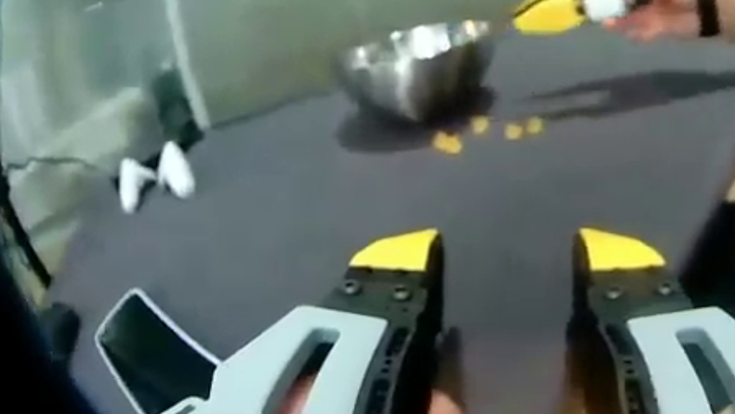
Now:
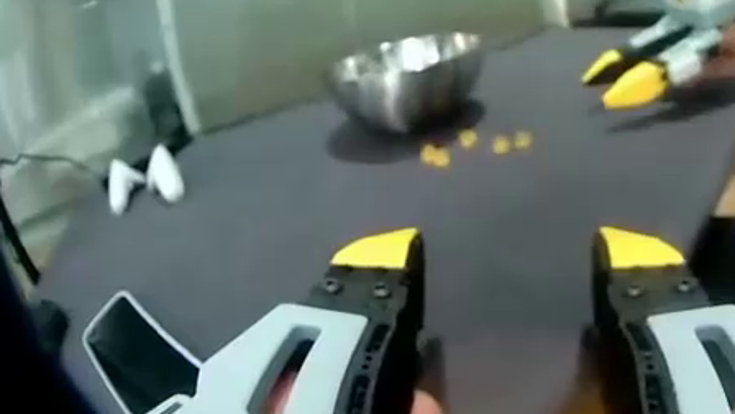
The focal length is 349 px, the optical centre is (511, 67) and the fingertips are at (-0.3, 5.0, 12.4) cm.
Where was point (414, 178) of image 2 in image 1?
[426, 167]
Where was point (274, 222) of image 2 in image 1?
[287, 217]
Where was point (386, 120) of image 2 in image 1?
[397, 109]
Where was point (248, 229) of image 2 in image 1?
[261, 225]
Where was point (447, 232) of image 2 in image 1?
[462, 221]
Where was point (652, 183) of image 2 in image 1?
[661, 168]
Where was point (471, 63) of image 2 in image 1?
[482, 49]
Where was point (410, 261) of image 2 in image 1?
[430, 264]
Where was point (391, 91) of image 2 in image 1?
[402, 79]
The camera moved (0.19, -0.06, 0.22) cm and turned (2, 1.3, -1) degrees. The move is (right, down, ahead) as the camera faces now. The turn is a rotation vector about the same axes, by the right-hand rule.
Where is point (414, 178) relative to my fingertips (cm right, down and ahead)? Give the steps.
Match in image 1: (426, 167)
Lens distortion: small
Without the rotation = (426, 167) rotated by (-2, -1.3, 1) degrees = (415, 179)
Shift in x = 415 - 414 = 1 px, too small to triangulate
Estimated depth: about 28.8 cm
Right of the camera: about -8.5 cm
Down from the camera: about 9.7 cm
Offset = (right, down, depth) - fingertips = (-8.5, 9.7, 28.8) - (-0.3, 5.0, 12.4) = (-8.2, 4.7, 16.4) cm
Between the fingers? no
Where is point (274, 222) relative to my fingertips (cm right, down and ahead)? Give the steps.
Match in image 1: (287, 217)
Lens distortion: too large to triangulate
Estimated depth: about 22.6 cm
Right of the camera: about -20.2 cm
Down from the camera: about 13.2 cm
Offset = (right, down, depth) - fingertips = (-20.2, 13.2, 22.6) - (-0.3, 5.0, 12.4) = (-19.9, 8.2, 10.2) cm
Between the fingers? no
